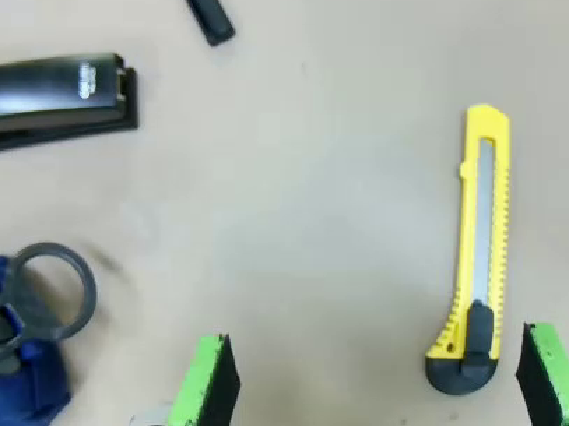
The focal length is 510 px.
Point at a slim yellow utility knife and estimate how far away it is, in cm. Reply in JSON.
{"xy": [480, 236], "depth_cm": 25.2}
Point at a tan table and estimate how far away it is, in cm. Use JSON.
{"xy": [320, 147], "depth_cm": 25.2}
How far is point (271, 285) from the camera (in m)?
0.242
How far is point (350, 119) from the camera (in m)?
0.255
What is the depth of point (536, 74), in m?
0.271
